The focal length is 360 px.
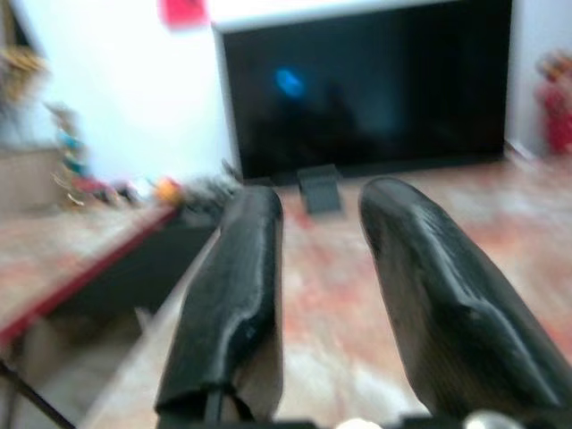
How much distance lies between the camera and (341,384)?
0.273 metres

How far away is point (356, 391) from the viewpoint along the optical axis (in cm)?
26.4

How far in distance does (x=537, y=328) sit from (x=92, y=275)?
25.93 inches

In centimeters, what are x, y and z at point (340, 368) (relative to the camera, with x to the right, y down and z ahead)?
(4.3, 12.6, 29.0)

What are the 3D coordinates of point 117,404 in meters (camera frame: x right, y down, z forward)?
(-0.132, 0.150, 0.281)

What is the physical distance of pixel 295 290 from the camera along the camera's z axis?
0.426 m

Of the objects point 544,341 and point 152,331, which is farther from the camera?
point 152,331

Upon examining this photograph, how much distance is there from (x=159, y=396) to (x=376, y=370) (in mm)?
255

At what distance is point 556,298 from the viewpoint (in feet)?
1.133

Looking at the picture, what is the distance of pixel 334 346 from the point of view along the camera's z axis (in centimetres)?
31.8

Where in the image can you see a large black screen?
(366, 99)

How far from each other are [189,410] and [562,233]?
1.926 ft

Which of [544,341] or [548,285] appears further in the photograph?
[548,285]

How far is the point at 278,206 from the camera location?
9.1 centimetres

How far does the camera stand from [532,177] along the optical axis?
2.761 feet

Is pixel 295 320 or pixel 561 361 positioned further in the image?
pixel 295 320

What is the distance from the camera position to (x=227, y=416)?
0.061 metres

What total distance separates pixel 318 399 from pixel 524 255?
1.112 feet
